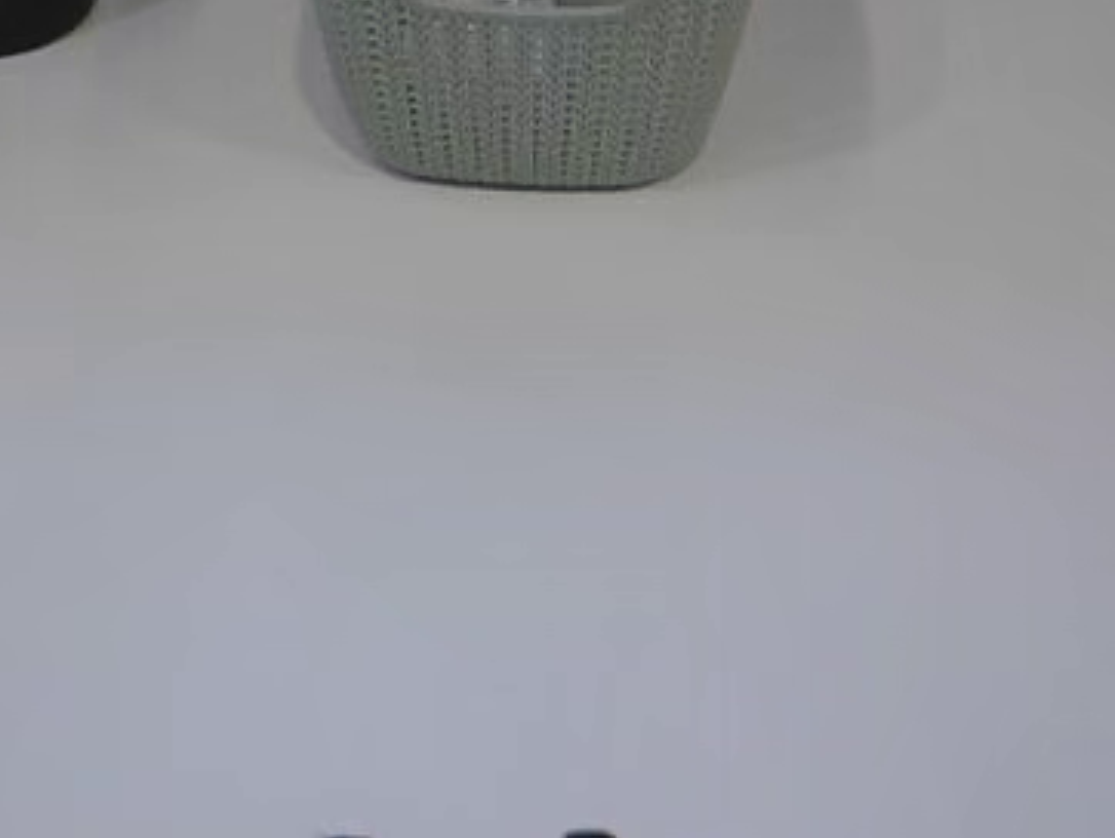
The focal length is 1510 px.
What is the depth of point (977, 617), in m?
0.410
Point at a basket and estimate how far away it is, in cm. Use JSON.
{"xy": [543, 56], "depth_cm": 47.6}
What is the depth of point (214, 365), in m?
0.477
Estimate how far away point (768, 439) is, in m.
0.454
